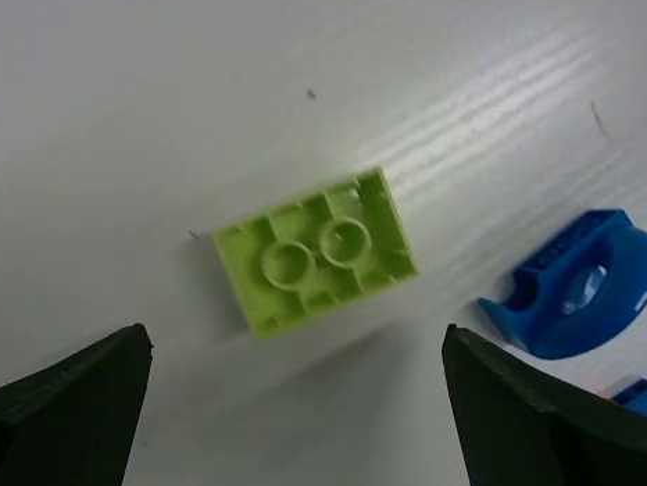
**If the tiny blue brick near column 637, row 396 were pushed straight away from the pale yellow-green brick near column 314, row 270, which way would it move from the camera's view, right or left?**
right

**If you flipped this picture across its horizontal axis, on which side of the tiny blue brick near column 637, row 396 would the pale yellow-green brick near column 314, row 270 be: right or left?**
left

